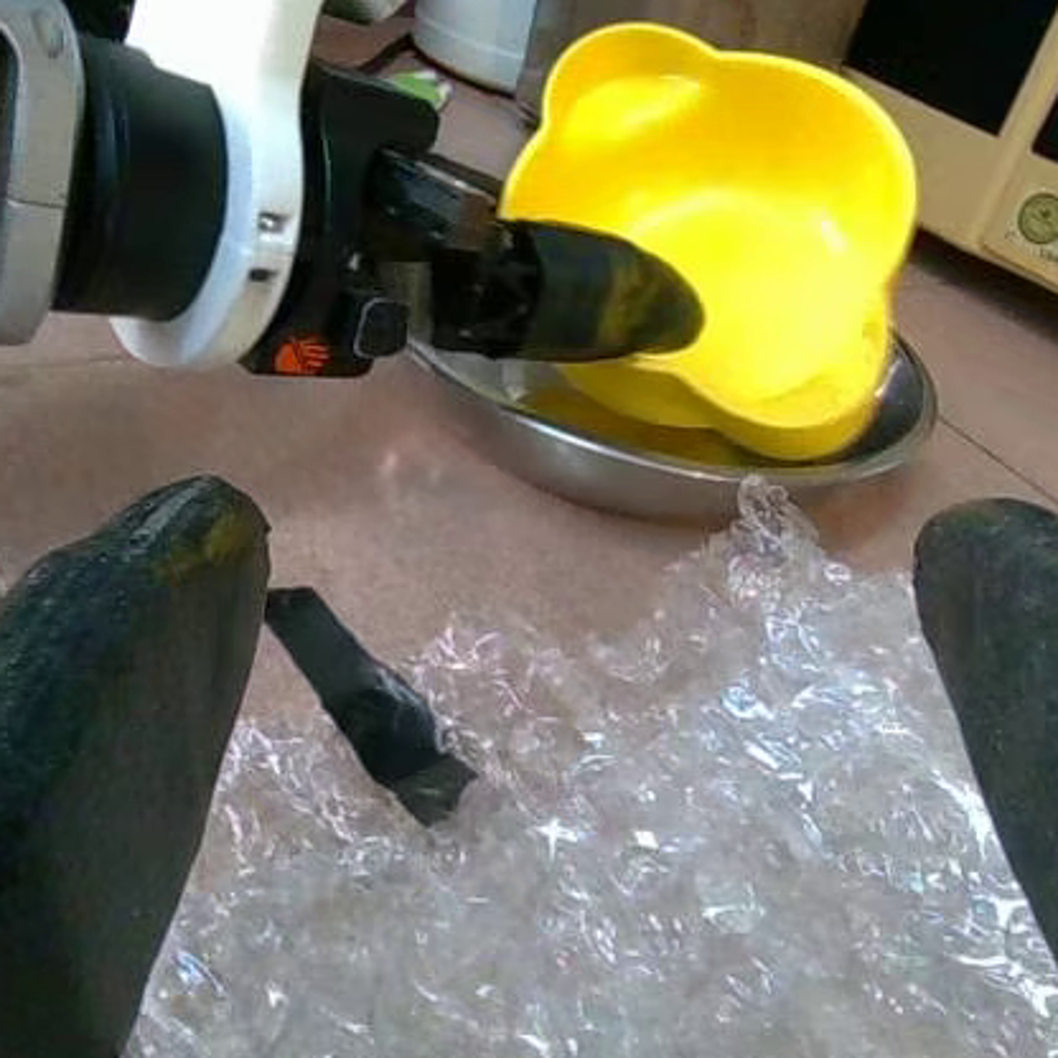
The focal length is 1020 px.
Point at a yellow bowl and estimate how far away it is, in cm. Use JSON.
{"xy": [748, 169], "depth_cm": 29.3}
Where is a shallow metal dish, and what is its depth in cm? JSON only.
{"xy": [606, 474], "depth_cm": 24.2}
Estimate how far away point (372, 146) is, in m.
0.194
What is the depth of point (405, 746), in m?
0.178
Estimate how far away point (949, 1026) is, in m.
0.128
